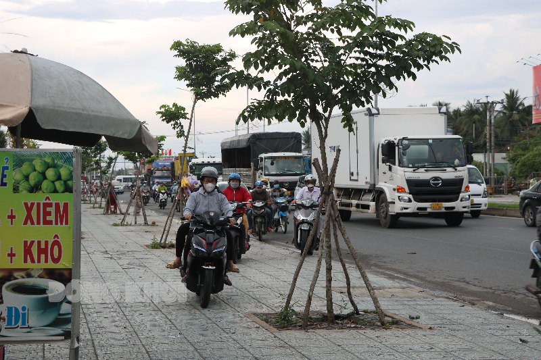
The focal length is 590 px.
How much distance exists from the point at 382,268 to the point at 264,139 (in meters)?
19.6

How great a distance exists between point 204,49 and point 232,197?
946 centimetres

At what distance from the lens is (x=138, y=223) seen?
21141 millimetres

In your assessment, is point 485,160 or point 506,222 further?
point 485,160

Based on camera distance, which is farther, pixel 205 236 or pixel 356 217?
pixel 356 217

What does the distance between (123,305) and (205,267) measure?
3.40 feet

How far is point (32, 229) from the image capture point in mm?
4102

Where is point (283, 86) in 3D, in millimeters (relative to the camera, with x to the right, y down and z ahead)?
(131, -983, 6207)

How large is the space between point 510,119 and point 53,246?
69.7 m

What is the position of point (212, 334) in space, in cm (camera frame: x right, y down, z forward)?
(-55, 145, 557)

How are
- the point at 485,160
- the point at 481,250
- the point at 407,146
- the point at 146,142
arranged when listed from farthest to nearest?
the point at 485,160
the point at 407,146
the point at 481,250
the point at 146,142

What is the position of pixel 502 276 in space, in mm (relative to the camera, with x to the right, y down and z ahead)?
(3721, 1549, 9508)

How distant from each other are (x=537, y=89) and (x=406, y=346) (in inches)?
1465

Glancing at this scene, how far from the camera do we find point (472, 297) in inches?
312

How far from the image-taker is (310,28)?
20.6ft

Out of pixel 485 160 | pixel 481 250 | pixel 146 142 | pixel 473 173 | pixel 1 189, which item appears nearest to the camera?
pixel 1 189

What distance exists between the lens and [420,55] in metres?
5.82

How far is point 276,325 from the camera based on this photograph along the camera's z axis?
5.96 metres

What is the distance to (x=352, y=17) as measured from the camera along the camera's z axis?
6.14 meters

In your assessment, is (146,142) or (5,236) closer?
(5,236)

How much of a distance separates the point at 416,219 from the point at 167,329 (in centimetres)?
1735

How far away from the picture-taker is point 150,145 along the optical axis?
19.7ft

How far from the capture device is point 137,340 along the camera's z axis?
534cm
